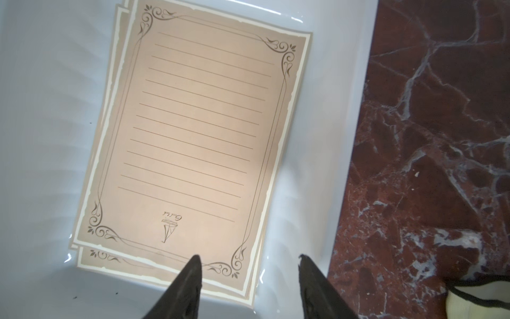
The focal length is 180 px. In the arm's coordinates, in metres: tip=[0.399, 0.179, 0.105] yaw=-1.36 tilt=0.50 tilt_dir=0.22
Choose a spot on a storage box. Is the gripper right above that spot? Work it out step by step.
Storage box: pixel (41, 110)
Where the gripper would land: (250, 217)
Error right in the picture ~ -0.171 m
Error up in the picture ~ 0.089 m
Picture right, in the arm's axes = (cos(yaw), sin(yaw)) = (cos(-1.36), sin(-1.36)) = (0.209, -0.978)
Picture up, in the arm's axes = (-sin(yaw), cos(yaw)) = (0.978, 0.209)
Move = error right * picture right + error up * picture up = -0.171 * (0.209, -0.978) + 0.089 * (0.978, 0.209) = (0.051, 0.186) m
New position = tip + move = (0.399, 0.179) + (0.051, 0.186) = (0.450, 0.365) m
Length of the move = sqrt(0.051**2 + 0.186**2) = 0.193 m
Lined up (within 0.02 m)? 0.193 >= 0.02, so no
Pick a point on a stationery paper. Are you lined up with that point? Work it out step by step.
Stationery paper: pixel (193, 133)
Where the gripper would land: (250, 217)
Error right in the picture ~ -0.060 m
Error up in the picture ~ 0.080 m
Picture right, in the arm's axes = (cos(yaw), sin(yaw)) = (cos(-1.36), sin(-1.36)) = (0.209, -0.978)
Picture up, in the arm's axes = (-sin(yaw), cos(yaw)) = (0.978, 0.209)
Move = error right * picture right + error up * picture up = -0.060 * (0.209, -0.978) + 0.080 * (0.978, 0.209) = (0.066, 0.075) m
New position = tip + move = (0.399, 0.179) + (0.066, 0.075) = (0.465, 0.254) m
Length of the move = sqrt(0.066**2 + 0.075**2) = 0.100 m
Lined up (within 0.02 m)? 0.100 >= 0.02, so no
